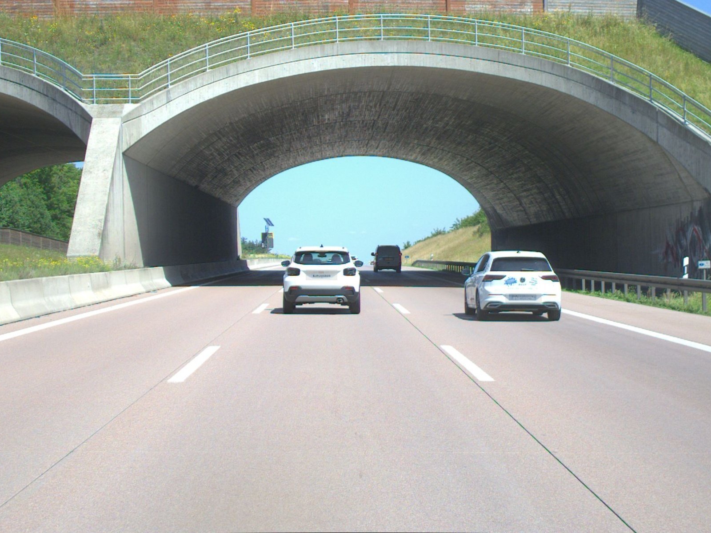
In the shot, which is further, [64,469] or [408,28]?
[408,28]

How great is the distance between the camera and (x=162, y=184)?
60818 millimetres

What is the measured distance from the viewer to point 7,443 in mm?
11714

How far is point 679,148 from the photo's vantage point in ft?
175

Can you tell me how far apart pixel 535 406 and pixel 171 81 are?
145 ft

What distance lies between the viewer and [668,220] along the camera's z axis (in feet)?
197

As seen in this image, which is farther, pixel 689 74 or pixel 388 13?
pixel 388 13

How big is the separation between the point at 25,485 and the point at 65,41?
52446 mm

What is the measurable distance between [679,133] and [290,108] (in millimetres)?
21662

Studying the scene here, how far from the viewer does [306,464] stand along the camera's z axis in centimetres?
1076

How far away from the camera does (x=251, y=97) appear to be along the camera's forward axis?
5991cm

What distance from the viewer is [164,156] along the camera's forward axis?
5990 centimetres

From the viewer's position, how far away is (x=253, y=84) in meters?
57.3

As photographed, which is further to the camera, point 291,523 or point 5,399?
point 5,399

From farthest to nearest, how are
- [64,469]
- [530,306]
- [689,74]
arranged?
[689,74], [530,306], [64,469]

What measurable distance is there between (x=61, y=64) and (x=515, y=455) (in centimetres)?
4972

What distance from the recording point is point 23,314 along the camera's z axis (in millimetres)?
30117

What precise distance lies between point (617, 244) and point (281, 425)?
5948 cm

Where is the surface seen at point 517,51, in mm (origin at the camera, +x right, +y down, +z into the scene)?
(6147, -8131, 57957)

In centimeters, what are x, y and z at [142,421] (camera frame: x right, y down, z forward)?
(-186, 134, 1330)

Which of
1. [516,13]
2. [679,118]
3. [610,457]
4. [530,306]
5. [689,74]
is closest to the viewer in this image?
[610,457]

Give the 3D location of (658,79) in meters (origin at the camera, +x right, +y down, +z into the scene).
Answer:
(11.29, -6.91, 56.72)

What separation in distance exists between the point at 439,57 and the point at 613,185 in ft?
46.1
